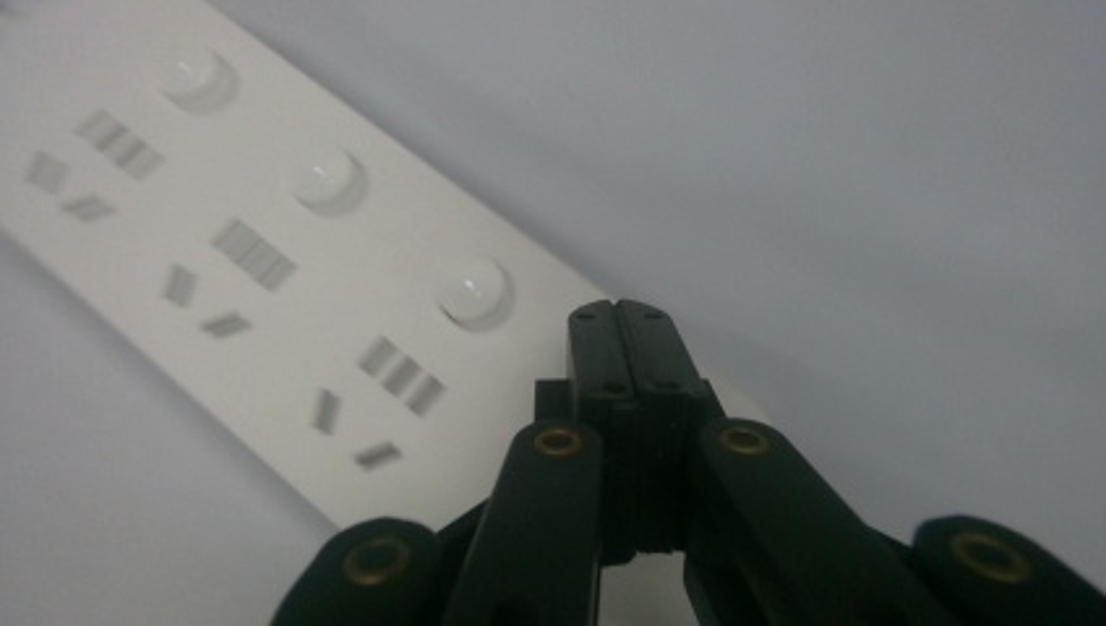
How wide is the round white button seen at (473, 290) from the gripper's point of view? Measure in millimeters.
Around 14 millimeters.
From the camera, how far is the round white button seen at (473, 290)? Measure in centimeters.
Around 11.4 centimeters.
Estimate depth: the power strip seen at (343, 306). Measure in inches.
Around 4.5 inches.
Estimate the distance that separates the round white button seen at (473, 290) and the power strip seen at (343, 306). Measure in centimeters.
Around 2.6 centimeters.
